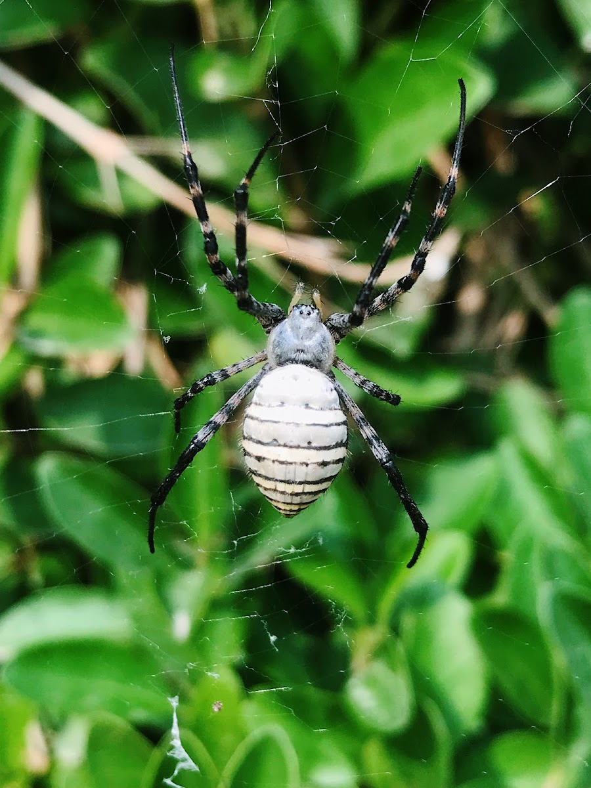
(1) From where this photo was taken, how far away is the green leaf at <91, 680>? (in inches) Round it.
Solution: About 4 inches.
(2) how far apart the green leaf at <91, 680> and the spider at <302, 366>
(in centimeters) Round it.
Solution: About 4 centimeters.
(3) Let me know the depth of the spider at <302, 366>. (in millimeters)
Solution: About 119 millimeters.
